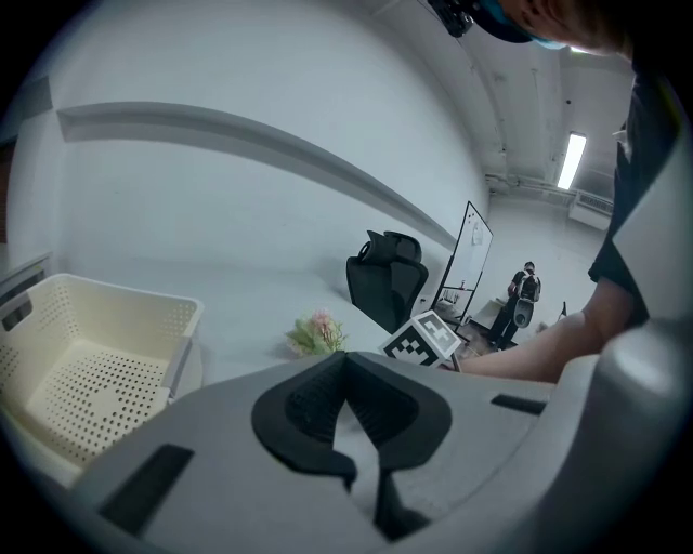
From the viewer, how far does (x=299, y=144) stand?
763mm

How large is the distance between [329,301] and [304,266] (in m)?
0.522

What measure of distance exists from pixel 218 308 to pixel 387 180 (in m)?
1.293

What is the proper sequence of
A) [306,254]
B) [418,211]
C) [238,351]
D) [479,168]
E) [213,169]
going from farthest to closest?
[479,168] > [418,211] > [306,254] > [213,169] > [238,351]

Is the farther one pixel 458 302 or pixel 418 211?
pixel 458 302

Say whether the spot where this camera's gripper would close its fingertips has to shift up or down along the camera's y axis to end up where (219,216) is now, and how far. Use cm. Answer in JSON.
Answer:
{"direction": "up", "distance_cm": 37.2}

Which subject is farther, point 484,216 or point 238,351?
point 484,216

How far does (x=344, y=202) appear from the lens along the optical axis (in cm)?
115.1

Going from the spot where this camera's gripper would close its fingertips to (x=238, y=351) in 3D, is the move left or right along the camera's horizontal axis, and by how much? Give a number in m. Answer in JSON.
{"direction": "left", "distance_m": 0.243}

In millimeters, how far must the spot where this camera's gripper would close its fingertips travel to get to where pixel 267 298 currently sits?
550

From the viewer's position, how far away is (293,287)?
2.459 ft

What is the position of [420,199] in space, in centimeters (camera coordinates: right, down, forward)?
(71.5, -73.8, 143.1)

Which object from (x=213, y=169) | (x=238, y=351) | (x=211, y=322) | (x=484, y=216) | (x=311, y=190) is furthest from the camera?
(x=484, y=216)

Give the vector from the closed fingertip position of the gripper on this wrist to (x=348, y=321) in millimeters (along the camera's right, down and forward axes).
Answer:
(-4, 117, 472)

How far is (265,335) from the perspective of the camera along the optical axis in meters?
0.380

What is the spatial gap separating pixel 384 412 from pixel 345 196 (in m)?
1.254

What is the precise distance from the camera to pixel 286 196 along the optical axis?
90.9 cm

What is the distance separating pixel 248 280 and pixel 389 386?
2.437 feet

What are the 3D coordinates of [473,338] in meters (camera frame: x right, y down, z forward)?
(2.609, 1.303, 2.756)

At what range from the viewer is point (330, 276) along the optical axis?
4.284ft

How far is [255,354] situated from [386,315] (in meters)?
0.841

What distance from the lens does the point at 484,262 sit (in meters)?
2.036

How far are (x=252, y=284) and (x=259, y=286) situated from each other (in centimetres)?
3.5

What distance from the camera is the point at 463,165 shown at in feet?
5.824

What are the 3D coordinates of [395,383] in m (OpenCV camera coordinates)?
(0.023, 0.052, 0.068)

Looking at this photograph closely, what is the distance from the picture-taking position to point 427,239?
77.09 inches

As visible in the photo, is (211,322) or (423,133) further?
(423,133)
